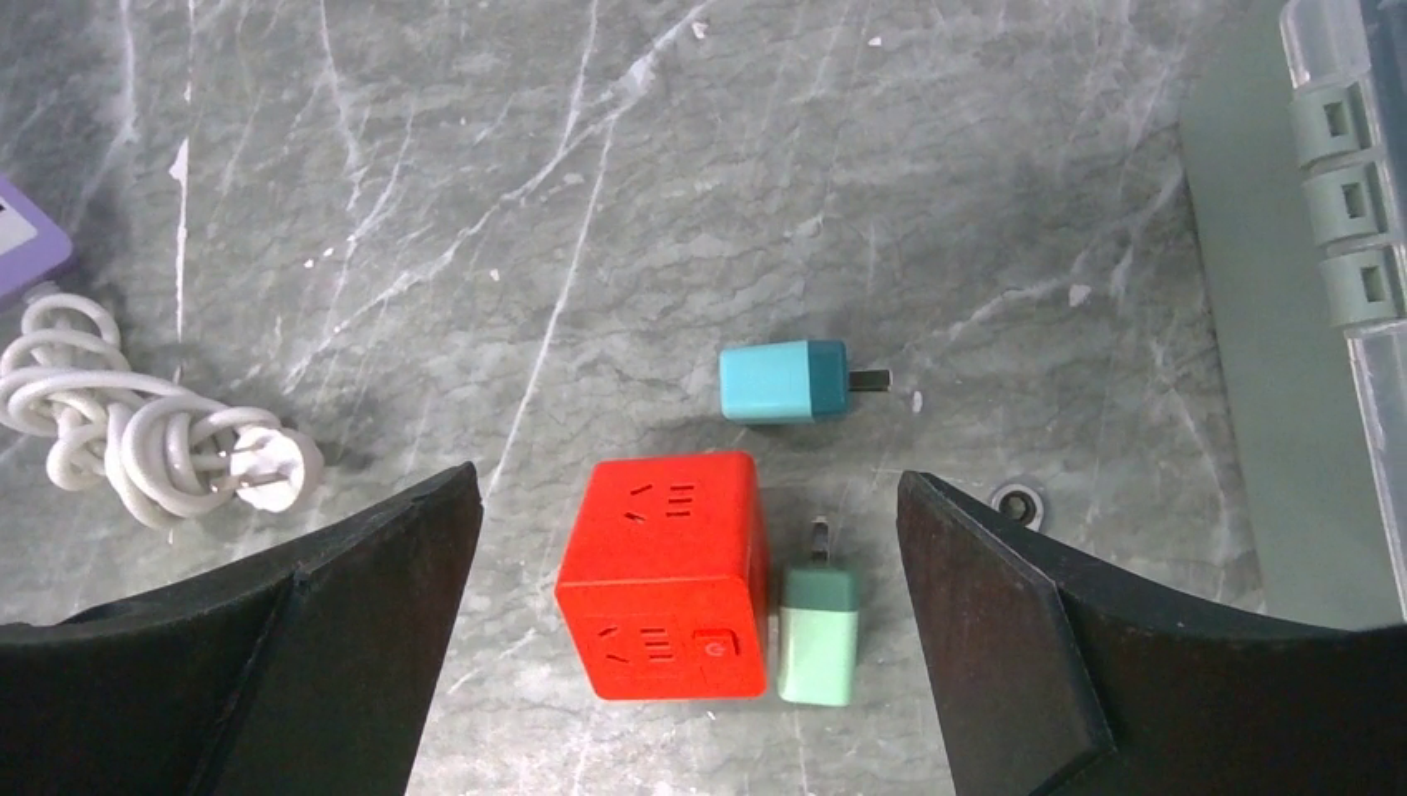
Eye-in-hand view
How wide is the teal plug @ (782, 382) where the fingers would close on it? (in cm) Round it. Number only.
3

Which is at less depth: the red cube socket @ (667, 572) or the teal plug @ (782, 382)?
red cube socket

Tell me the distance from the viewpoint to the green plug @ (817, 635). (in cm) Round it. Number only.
24

